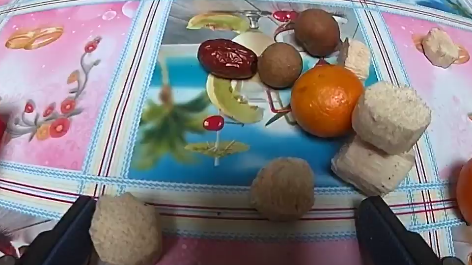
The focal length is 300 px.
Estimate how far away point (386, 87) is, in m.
0.098
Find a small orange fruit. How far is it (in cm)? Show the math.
Pixel: (325, 93)
Edges: (313, 134), (335, 65)
Size in pixels = √((335 − 313)² + (134 − 65)²) = 72 px
Real size ≈ 3.0 cm
Depth = focal length × real size ÷ size in pixels = 300 × 3.0 ÷ 72 = 12.5 cm
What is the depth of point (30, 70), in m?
0.158
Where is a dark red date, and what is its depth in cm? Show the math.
Pixel: (225, 58)
Edges: (197, 55), (256, 62)
Size in pixels = √((256 − 197)² + (62 − 55)²) = 59 px
Real size ≈ 3.0 cm
Depth = focal length × real size ÷ size in pixels = 300 × 3.0 ÷ 59 = 15.3 cm
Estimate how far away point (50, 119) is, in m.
0.137
